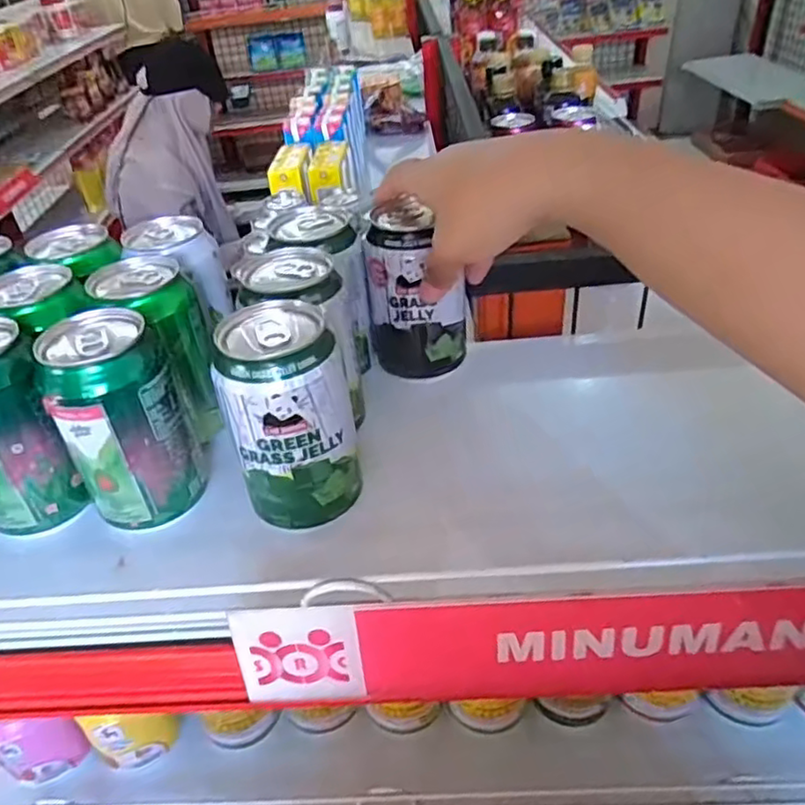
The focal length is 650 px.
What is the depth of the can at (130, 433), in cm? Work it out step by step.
Edge pixels: (77, 313), (170, 522)
True size ~ 12.4 cm
Apparent size = sqrt((170 - 77)**2 + (522 - 313)**2) = 229 px
Distance from the camera = focal length * true size / apparent size = 650 * 12.4 / 229 = 35.2 cm
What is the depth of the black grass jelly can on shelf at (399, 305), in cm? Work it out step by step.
Edge pixels: (407, 196), (426, 379)
True size ~ 12.4 cm
Apparent size = sqrt((426 - 407)**2 + (379 - 196)**2) = 184 px
Distance from the camera = focal length * true size / apparent size = 650 * 12.4 / 184 = 43.8 cm
